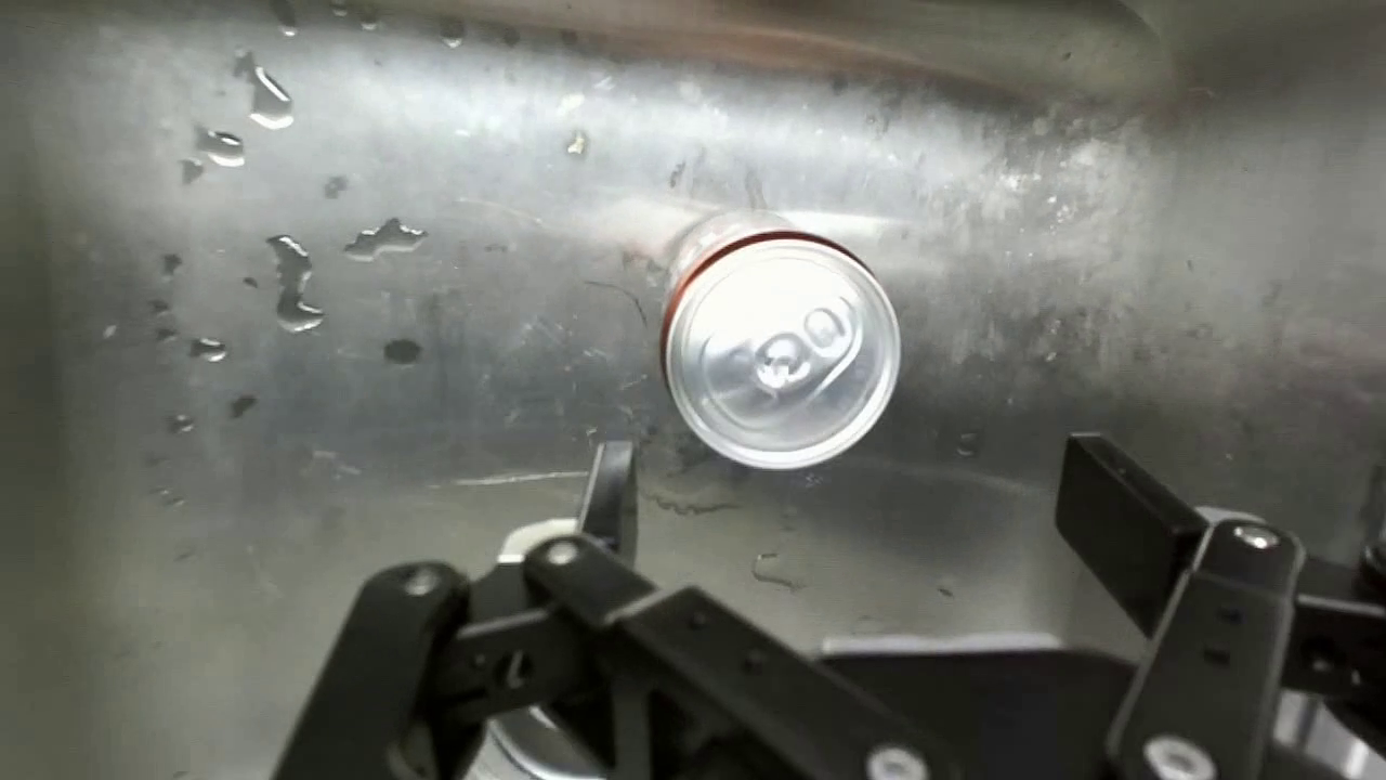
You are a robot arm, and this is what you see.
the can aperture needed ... 5.5 centimetres
